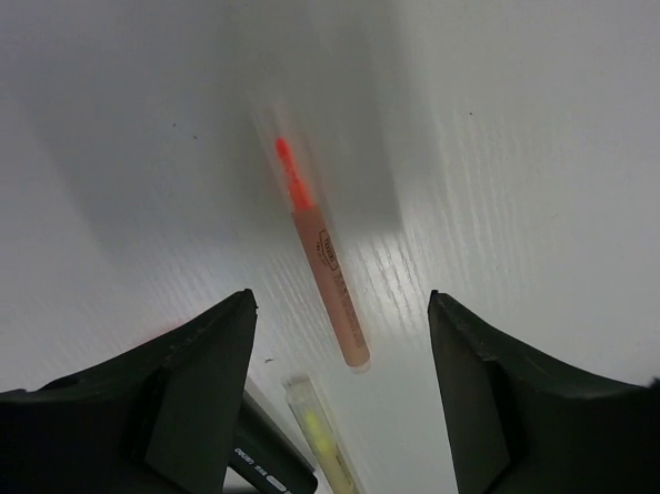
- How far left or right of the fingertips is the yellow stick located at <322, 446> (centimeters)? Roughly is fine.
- Estimate: 1 centimeter left.
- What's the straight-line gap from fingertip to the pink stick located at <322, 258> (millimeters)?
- 30 millimeters.
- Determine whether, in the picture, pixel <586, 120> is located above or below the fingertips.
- In the picture, pixel <586, 120> is above the fingertips.
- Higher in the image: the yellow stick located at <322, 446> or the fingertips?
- The fingertips are higher in the image.
